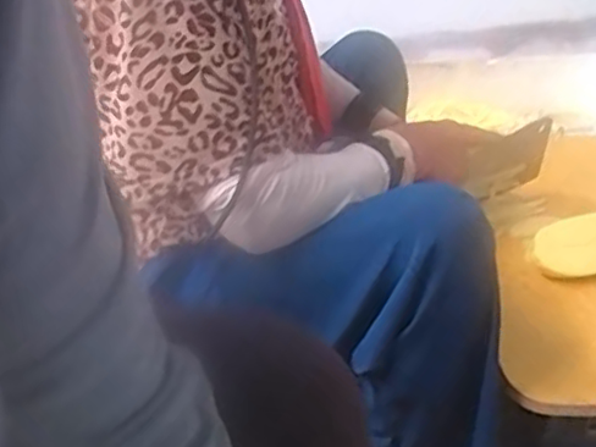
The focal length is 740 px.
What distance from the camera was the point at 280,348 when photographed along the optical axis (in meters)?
0.38

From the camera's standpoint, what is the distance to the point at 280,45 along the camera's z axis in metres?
0.69

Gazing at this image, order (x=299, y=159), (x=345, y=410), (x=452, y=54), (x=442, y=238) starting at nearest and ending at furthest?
(x=345, y=410)
(x=442, y=238)
(x=299, y=159)
(x=452, y=54)

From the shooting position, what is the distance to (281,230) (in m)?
0.60

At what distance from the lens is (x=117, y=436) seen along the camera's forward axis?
255 mm

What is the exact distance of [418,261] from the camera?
0.56 metres

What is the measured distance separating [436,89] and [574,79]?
274 millimetres

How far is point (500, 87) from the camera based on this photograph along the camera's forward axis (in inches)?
60.05

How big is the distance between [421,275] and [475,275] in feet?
0.13

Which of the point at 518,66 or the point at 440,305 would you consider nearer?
the point at 440,305

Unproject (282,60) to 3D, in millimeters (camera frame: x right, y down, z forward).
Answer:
(-15, -156, 702)

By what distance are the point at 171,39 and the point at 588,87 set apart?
1.16 meters

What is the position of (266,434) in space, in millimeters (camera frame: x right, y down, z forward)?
(-16, 108, 378)

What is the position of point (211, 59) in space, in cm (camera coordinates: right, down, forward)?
(-6.6, -12.6, 56.2)

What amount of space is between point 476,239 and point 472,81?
3.334 ft

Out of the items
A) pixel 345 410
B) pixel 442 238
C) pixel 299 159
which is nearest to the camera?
pixel 345 410

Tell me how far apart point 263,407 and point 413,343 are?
0.783 ft

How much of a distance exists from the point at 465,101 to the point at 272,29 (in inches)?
35.30

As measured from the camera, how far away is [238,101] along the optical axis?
56.7 centimetres

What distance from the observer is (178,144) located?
566 mm

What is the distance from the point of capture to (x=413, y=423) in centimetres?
64.3

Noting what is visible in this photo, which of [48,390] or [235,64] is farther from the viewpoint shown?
[235,64]

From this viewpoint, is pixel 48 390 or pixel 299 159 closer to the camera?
pixel 48 390
